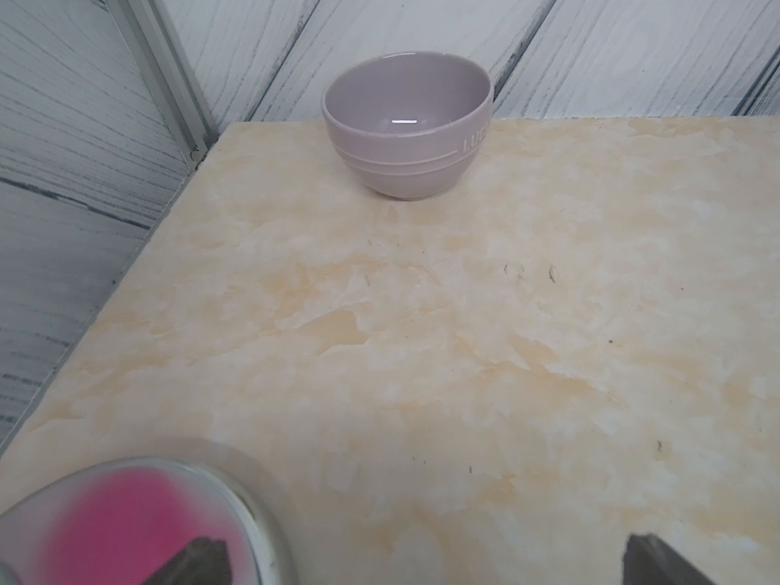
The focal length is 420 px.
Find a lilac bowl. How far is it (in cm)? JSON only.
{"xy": [407, 107], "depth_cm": 31.9}
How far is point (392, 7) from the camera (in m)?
0.340
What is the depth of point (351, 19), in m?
0.347
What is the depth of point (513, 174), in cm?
31.3
